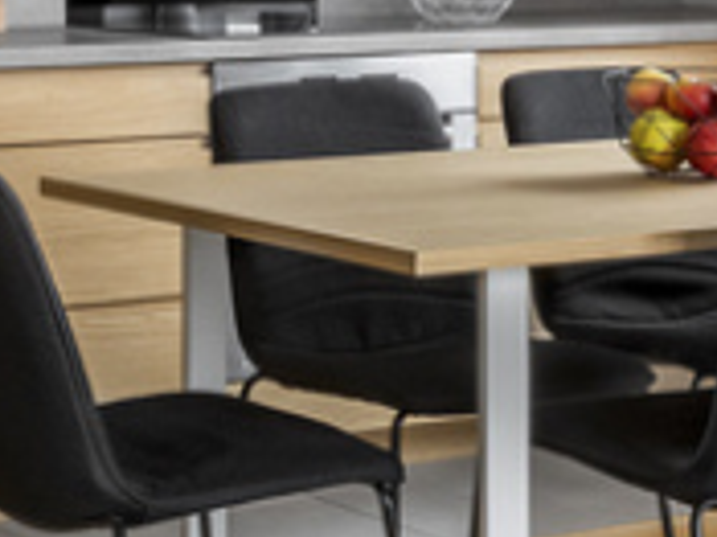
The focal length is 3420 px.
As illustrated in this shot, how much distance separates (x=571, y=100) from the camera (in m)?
4.76

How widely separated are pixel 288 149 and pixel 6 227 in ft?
3.97

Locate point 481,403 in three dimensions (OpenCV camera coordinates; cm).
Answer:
(12, 14, 343)

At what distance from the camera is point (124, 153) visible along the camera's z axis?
17.0ft

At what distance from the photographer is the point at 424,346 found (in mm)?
4263

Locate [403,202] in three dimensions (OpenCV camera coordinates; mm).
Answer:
(48, -70, 3635)

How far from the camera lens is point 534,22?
19.4 ft

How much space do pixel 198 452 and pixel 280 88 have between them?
0.98 m

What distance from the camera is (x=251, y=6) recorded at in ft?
19.4

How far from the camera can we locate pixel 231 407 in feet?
12.2

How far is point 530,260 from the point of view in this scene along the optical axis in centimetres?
327

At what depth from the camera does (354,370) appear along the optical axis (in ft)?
13.6

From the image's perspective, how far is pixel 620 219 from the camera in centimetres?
346

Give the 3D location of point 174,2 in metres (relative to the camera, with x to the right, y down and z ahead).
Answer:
(-0.31, -0.45, 5.80)
